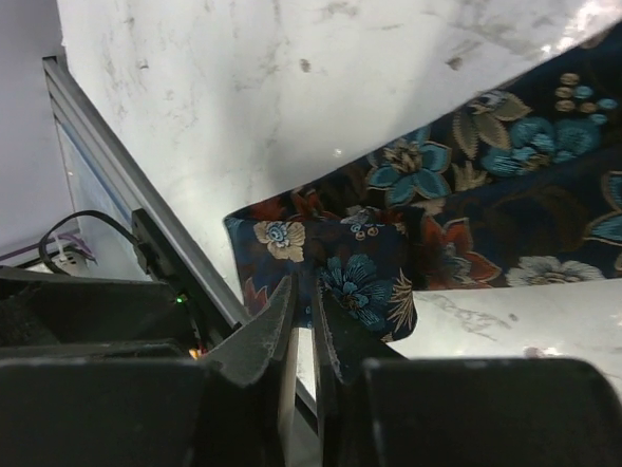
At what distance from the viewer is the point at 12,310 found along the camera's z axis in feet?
0.593

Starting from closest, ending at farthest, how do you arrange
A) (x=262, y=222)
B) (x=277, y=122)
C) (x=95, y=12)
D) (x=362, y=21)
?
(x=362, y=21) < (x=262, y=222) < (x=277, y=122) < (x=95, y=12)

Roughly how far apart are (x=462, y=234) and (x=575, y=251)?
32 mm

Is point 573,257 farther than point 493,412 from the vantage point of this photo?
Yes

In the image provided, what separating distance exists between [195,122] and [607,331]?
0.724 feet

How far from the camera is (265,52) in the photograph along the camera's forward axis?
176mm

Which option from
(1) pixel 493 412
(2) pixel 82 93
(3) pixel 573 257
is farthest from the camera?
(2) pixel 82 93

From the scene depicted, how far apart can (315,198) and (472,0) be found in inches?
3.72

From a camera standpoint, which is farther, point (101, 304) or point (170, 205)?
point (170, 205)

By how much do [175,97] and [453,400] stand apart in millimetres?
256

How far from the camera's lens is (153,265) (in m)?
0.378

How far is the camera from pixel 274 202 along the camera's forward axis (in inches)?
7.49

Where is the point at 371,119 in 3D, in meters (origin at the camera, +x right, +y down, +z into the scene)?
(0.022, -0.041, 0.149)

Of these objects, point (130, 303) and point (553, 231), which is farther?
point (130, 303)

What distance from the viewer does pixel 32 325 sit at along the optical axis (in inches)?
7.30

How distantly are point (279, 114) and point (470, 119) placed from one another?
0.318 ft

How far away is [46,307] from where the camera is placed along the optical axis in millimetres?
186

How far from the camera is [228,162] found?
23.5 cm

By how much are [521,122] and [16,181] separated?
1.987ft

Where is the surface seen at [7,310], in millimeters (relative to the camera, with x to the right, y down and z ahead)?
(-134, 34, 180)

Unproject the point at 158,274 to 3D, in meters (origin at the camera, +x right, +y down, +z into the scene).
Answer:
(-0.139, 0.037, 0.377)

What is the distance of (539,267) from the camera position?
10.9 centimetres

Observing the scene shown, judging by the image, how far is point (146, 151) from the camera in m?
0.322
